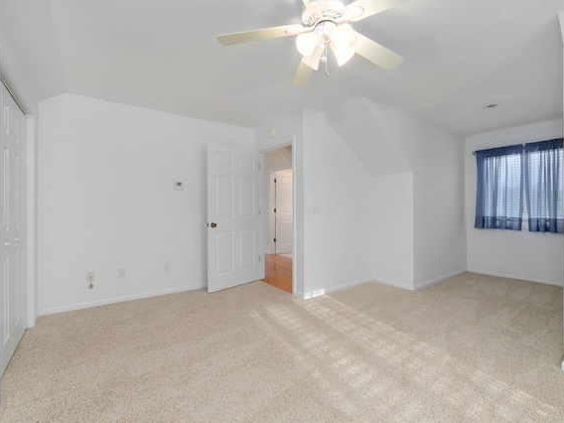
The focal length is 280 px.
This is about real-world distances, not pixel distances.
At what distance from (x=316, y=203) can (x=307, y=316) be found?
1.40 metres

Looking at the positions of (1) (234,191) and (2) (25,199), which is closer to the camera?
(2) (25,199)

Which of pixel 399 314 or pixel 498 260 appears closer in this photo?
pixel 399 314

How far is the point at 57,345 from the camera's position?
2.33 metres

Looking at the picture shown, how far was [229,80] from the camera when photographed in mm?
2704

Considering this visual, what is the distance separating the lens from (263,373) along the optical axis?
6.18 ft

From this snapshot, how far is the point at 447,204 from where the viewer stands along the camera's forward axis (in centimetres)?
434

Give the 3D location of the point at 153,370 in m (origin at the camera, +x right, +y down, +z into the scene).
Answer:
(-0.88, 1.10, 1.95)

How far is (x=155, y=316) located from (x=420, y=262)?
3.38 meters

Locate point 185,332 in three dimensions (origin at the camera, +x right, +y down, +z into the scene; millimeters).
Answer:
(-865, 1085, 2540)

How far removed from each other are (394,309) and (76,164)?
12.5 feet

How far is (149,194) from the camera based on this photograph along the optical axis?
11.5ft

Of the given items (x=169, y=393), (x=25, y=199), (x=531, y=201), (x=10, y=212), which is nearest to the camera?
(x=169, y=393)

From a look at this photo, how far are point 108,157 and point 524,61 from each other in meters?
4.21

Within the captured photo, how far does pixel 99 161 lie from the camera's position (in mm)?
3223

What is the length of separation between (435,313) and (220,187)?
296cm

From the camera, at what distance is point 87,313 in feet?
9.80

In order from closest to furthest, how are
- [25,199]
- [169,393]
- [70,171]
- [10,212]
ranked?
1. [169,393]
2. [10,212]
3. [25,199]
4. [70,171]

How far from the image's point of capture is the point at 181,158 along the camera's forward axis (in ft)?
12.2

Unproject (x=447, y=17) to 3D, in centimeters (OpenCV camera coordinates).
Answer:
(108, -127, 179)

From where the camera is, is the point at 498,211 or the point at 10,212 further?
the point at 498,211

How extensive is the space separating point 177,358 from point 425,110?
12.5 feet

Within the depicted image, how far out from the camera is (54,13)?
5.92ft
